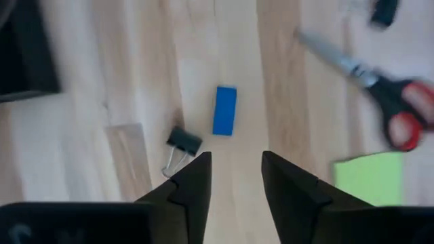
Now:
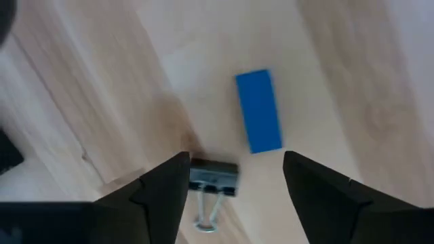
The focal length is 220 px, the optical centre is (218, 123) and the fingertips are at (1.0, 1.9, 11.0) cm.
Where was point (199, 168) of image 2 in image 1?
[178, 131]
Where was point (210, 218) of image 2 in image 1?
[174, 169]
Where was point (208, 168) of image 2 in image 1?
[183, 135]
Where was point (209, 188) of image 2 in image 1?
[180, 147]
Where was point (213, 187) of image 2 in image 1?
[183, 148]
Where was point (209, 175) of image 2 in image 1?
[182, 139]
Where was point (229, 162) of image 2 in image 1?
[196, 135]
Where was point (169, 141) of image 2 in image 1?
[165, 111]
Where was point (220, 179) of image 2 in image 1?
[188, 144]
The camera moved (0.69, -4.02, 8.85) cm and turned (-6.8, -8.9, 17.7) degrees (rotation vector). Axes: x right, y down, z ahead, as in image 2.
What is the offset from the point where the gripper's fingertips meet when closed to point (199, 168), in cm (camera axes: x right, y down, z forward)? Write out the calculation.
Same point in image 1: (178, 131)
Lens distortion: small
With the camera's turn undone = (178, 131) rotated by (6.8, 8.9, -17.7) degrees = (212, 112)
Disparity in y = 112 - 168 = -56 px
Pixels from centre = 112 - 123 = -11 px
Depth = (focal length * move down - pixels from centre * move ahead) / disparity = (220 * (-4.02) - (-11) * 8.85) / (-56) = (-884.4 - (-97.35)) / (-56) = -787.05 / (-56) = 14.1 cm
Right of the camera = (x - centre x) * depth / focal length = (199 - 218) * 14.1 / 220 = -1.2 cm
Down from the camera = (y - centre y) * depth / focal length = (168 - 123) * 14.1 / 220 = 2.9 cm
Offset = (right, down, depth) - fingertips = (-1.2, 2.9, 14.1) - (1.0, 1.9, 11.0) = (-2.2, 1.0, 3.1) cm
If I closed now, would that point be between the fingertips? no
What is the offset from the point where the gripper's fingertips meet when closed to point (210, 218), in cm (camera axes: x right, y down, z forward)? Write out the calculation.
Same point in image 1: (174, 169)
Lens distortion: small
With the camera's turn undone = (174, 169) rotated by (6.8, 8.9, -17.7) degrees = (220, 148)
Disparity in y = 148 - 218 = -70 px
Pixels from centre = 148 - 123 = 25 px
Depth = (focal length * move down - pixels from centre * move ahead) / disparity = (220 * (-4.02) - 25 * 8.85) / (-70) = (-884.4 - 221.25) / (-70) = -1105.65 / (-70) = 15.8 cm
Right of the camera = (x - centre x) * depth / focal length = (210 - 218) * 15.8 / 220 = -0.6 cm
Down from the camera = (y - centre y) * depth / focal length = (218 - 123) * 15.8 / 220 = 6.8 cm
Offset = (right, down, depth) - fingertips = (-0.6, 6.8, 15.8) - (1.0, 1.9, 11.0) = (-1.6, 4.9, 4.8) cm
If I closed now, would that point be between the fingertips? no
